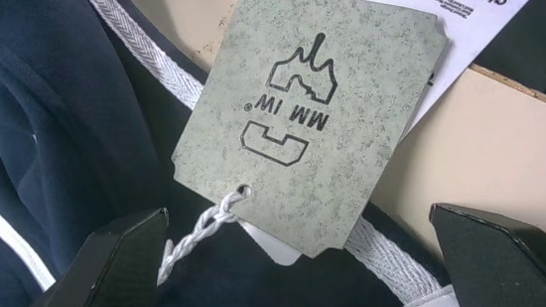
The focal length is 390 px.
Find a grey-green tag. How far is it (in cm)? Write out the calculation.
Pixel: (319, 76)
Edges: (246, 220), (353, 0)
Size in pixels = √((353 - 246)² + (220 - 0)²) = 245 px
True size ≈ 7.0 cm
Depth = focal length × true size / size in pixels = 390 × 7.0 / 245 = 11.1 cm
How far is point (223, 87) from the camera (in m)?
0.126
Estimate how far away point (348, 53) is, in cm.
10.8
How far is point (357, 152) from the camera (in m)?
0.104
